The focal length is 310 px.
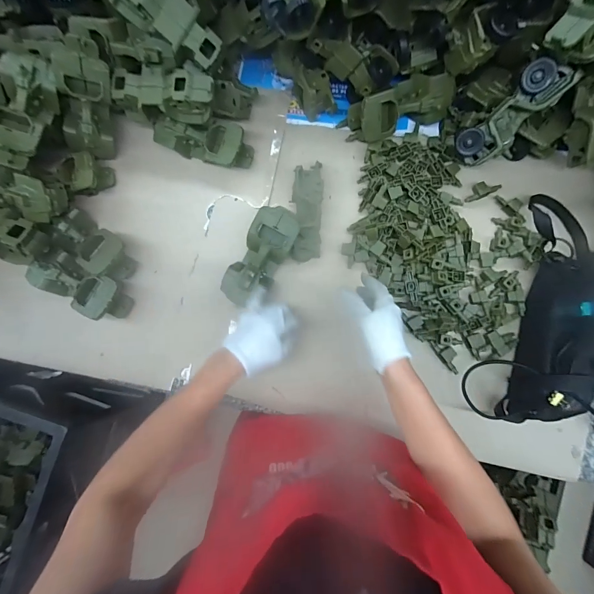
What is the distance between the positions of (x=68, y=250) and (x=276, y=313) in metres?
0.412

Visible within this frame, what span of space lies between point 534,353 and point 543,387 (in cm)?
5.5

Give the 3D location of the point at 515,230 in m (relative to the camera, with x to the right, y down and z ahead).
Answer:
(0.391, -0.118, 0.562)

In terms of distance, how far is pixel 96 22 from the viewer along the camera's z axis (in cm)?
51.3

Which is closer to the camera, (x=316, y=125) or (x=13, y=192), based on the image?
(x=13, y=192)

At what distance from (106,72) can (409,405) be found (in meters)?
0.695

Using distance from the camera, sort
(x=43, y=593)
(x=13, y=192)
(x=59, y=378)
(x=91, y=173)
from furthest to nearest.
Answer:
(x=59, y=378), (x=91, y=173), (x=13, y=192), (x=43, y=593)

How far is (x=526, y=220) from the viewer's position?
0.564 m

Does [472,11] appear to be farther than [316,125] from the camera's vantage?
No

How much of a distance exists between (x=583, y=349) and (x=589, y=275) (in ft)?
0.417

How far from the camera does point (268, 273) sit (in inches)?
22.78

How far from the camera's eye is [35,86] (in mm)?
516

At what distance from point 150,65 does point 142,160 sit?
0.535 feet

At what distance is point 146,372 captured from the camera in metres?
0.587

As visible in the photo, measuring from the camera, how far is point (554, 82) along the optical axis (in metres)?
0.462

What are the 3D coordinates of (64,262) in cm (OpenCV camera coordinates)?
(-42.3, -6.3, 57.1)

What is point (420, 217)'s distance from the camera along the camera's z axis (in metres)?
0.555

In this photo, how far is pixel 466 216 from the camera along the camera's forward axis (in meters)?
0.579

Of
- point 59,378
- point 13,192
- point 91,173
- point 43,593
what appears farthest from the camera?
point 59,378

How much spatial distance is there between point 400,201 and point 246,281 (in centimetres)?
30.4

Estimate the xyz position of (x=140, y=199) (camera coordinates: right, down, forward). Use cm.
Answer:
(-31.0, -19.2, 62.0)

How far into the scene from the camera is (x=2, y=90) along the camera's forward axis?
53.4 cm

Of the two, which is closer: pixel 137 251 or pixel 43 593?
pixel 43 593
